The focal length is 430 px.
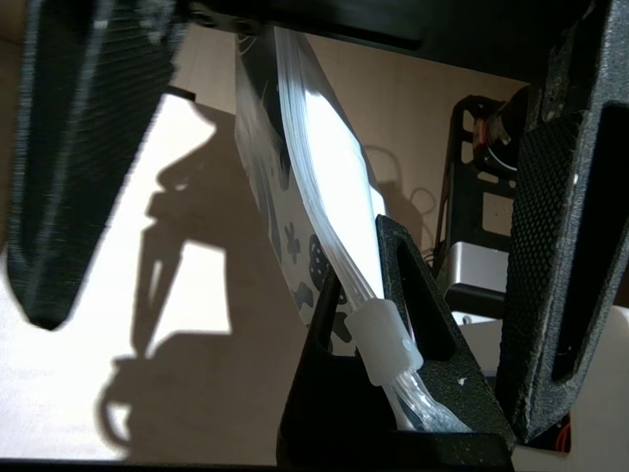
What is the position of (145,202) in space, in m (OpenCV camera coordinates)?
(-0.109, -0.021, 0.278)

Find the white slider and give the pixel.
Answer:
[384, 344]

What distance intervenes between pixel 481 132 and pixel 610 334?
343mm

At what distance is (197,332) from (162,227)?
71 mm

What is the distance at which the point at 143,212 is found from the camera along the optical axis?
0.276 m

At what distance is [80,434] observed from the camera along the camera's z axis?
0.759 feet

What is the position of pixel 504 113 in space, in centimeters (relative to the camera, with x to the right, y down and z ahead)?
(22.9, -14.8, 50.3)

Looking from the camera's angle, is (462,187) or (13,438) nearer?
(13,438)

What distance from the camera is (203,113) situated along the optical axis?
30.7 centimetres

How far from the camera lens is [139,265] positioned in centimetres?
26.6

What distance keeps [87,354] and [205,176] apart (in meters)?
0.131

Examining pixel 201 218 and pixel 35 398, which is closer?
pixel 35 398

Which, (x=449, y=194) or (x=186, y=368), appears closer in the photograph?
(x=186, y=368)

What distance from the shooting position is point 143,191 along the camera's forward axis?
280mm

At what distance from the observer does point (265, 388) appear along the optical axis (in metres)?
0.264

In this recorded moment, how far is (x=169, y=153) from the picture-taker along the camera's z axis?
291mm

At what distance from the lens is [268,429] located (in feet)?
0.846
